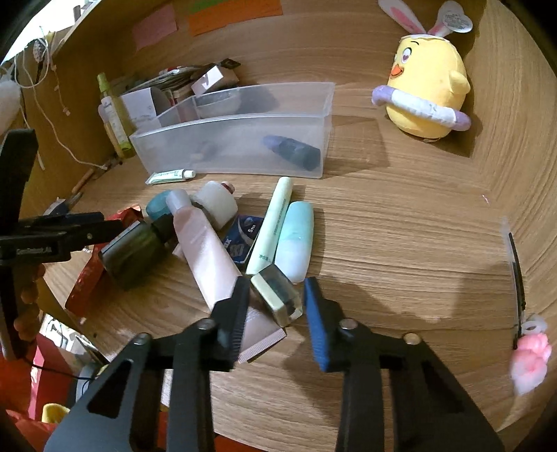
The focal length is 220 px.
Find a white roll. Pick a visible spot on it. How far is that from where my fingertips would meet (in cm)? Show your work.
Where the fingertips would meet: at (276, 289), depth ≈ 12.9 cm
White roll: at (217, 201), depth ≈ 16.9 cm
Forward = object depth - fingertip depth = 16.9 - 12.9 = 4.0 cm
Right of the fingertips ≈ -4.7 cm
Down from the fingertips ≈ -6.0 cm
Total distance = √(forward² + right² + down²) = √(4.0² + (-4.7)² + (-6.0)²) = 8.6 cm
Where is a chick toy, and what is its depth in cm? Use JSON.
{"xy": [426, 90], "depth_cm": 17.6}
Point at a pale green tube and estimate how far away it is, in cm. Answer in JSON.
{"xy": [264, 250], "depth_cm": 15.0}
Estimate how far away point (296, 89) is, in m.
0.273
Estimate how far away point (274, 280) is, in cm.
11.2
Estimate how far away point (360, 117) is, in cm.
32.6
